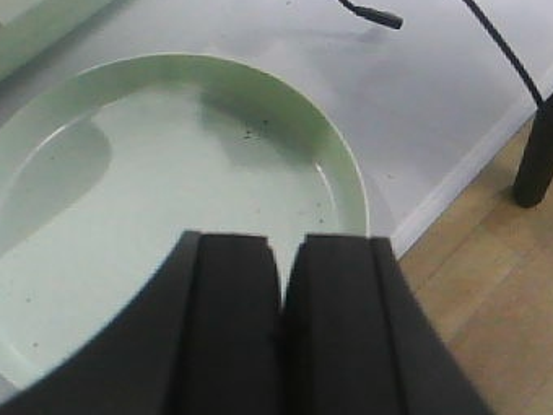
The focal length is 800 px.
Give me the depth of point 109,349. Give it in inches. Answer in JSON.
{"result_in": 3.3}
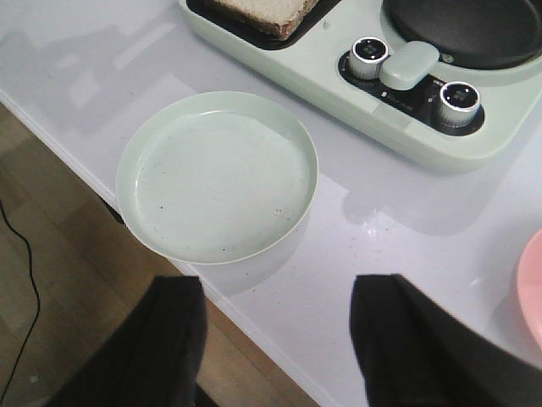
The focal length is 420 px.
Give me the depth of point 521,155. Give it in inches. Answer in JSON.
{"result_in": 15.6}
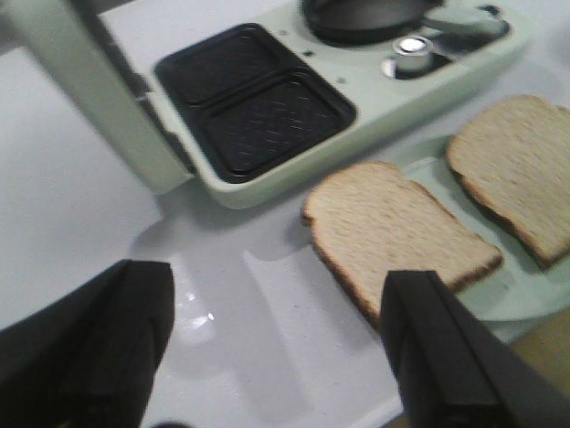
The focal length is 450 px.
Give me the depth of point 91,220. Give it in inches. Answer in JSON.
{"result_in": 18.1}
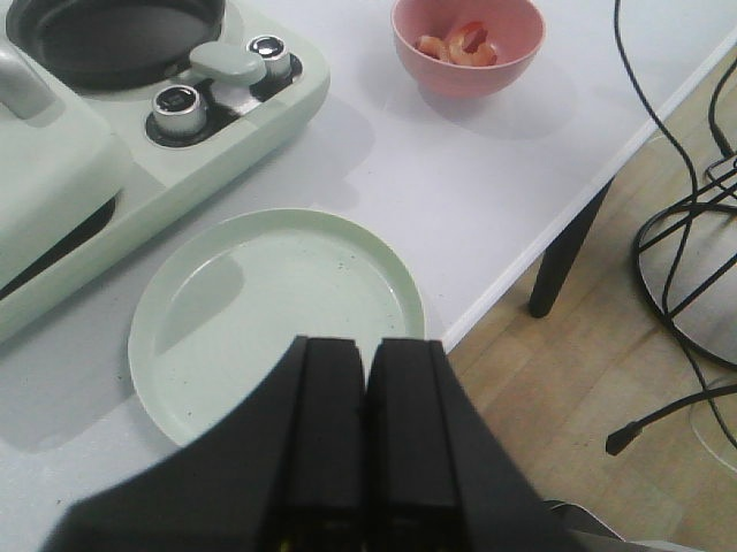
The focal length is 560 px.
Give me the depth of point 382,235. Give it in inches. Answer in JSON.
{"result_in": 16.9}
